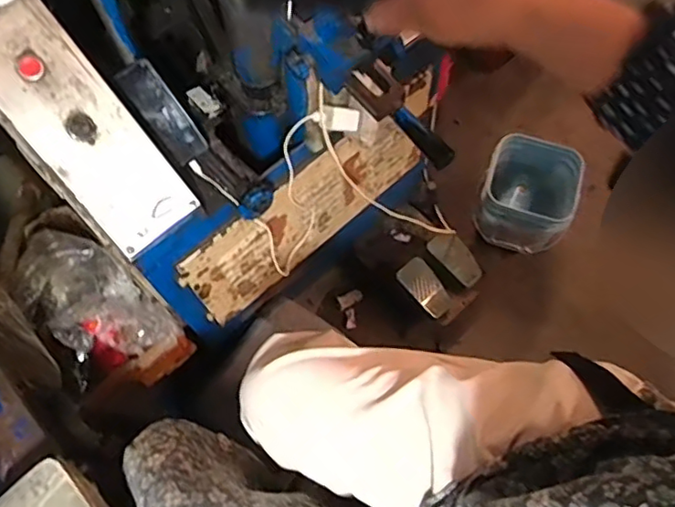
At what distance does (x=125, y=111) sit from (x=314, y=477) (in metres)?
0.533

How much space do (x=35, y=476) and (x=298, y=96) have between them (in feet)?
1.916

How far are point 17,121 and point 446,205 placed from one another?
3.401ft

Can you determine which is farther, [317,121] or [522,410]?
[317,121]

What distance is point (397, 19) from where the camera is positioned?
39.5 centimetres

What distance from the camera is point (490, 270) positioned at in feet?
4.717

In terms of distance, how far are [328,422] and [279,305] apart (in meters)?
0.664

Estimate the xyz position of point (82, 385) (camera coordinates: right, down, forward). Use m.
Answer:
(-0.404, 0.209, 0.955)

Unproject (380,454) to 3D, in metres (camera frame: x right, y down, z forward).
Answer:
(0.043, 0.201, 0.600)

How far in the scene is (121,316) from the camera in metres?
1.026

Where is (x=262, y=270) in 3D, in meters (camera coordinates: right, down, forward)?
(-0.141, 0.032, 1.123)

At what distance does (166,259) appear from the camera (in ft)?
2.899

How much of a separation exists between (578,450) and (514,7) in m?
0.354

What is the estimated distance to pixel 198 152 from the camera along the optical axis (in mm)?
911

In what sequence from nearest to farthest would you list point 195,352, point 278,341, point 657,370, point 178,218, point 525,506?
point 525,506
point 278,341
point 178,218
point 195,352
point 657,370

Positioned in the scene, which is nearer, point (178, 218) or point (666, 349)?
point (178, 218)

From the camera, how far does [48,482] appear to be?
0.593 meters

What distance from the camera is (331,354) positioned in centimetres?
65.1

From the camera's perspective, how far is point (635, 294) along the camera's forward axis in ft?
4.347

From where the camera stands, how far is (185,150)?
906mm

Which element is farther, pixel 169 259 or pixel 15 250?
pixel 15 250

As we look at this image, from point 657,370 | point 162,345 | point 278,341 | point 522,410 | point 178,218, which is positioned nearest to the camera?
point 522,410

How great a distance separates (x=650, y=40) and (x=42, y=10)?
715 mm
